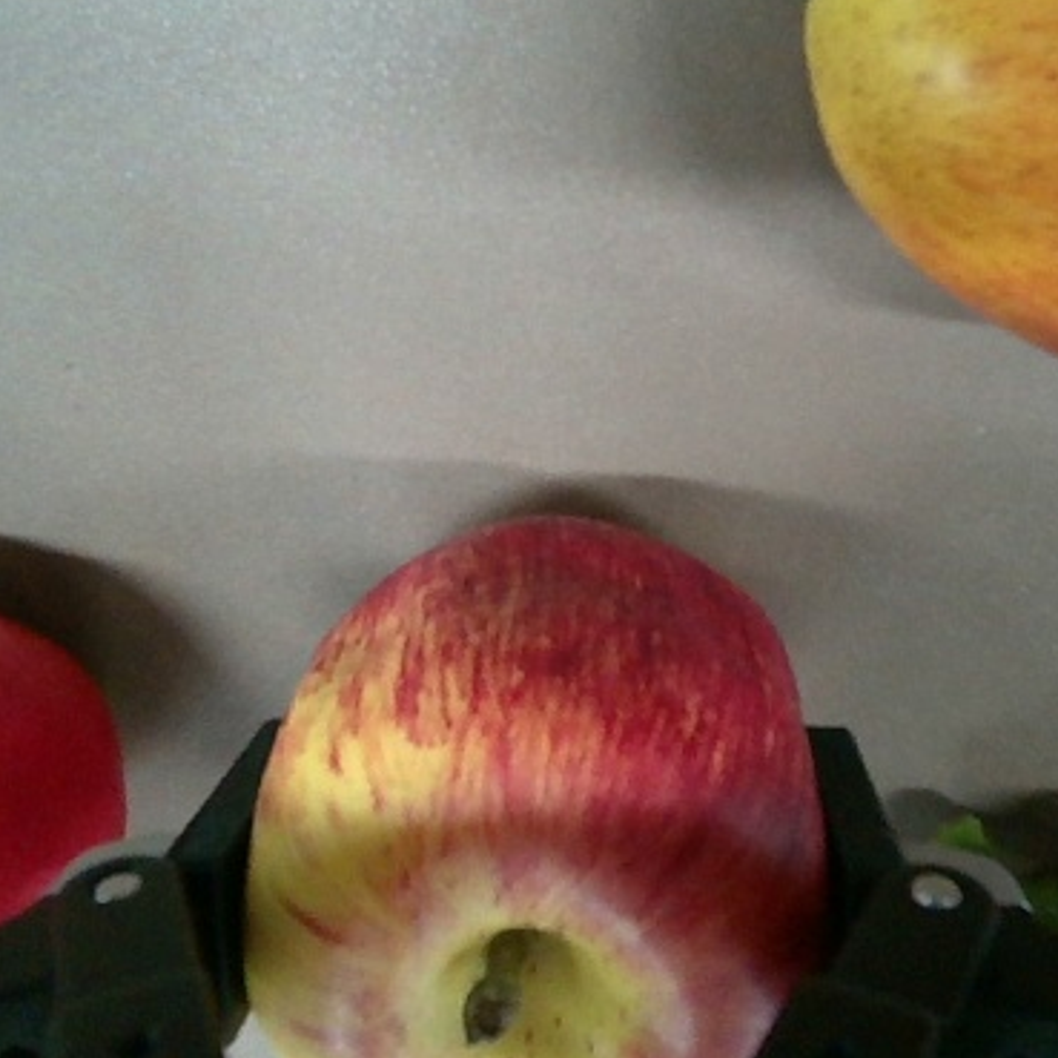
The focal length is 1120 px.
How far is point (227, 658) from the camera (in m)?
0.184
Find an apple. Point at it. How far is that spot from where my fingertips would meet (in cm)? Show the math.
Where the fingertips would meet: at (555, 808), depth ≈ 16.4 cm
Apple: at (543, 847), depth ≈ 11.1 cm
Ahead = object depth − fingertip depth = 11.1 − 16.4 = -5.3 cm
Right of the fingertips ≈ 0.2 cm
Down from the fingertips ≈ -1.6 cm
Total distance = √(ahead² + right² + down²) = √((-5.3)² + 0.2² + (-1.6)²) = 5.5 cm
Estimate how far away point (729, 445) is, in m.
0.164
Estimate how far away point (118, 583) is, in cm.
18.2
